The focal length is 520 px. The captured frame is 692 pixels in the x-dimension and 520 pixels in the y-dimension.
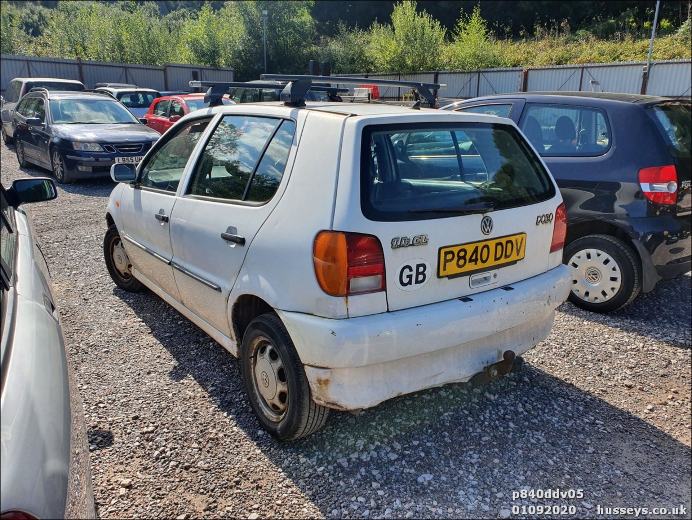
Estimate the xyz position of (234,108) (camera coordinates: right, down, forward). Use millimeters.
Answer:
(-711, -971, 3316)

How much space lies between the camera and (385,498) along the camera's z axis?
2.41 m

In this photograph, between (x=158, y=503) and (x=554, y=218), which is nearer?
(x=158, y=503)

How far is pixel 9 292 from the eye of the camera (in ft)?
5.77

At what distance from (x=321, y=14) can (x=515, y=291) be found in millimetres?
52012

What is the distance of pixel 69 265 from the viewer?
5559 millimetres

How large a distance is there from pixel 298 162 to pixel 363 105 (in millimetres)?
810

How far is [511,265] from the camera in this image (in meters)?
2.81

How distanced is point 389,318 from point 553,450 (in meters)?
1.24

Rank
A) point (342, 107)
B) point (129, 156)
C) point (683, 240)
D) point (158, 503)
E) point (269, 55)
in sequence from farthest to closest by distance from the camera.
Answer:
point (269, 55), point (129, 156), point (683, 240), point (342, 107), point (158, 503)

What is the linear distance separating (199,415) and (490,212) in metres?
2.00

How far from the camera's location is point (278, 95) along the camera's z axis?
3.23 meters

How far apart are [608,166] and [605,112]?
1.71 ft

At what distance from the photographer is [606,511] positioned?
238 centimetres

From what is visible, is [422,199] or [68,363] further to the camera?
[422,199]

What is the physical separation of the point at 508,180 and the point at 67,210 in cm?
724

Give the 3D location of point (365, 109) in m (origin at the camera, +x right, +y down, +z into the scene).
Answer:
(0.11, -0.82, 2.83)

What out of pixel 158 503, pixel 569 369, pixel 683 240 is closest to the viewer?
pixel 158 503

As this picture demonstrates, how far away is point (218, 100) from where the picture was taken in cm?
370

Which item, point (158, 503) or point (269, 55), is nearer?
point (158, 503)

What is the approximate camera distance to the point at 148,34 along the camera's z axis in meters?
35.2

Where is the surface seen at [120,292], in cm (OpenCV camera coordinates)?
(-209, 30, 482)

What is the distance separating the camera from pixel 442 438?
9.31 ft
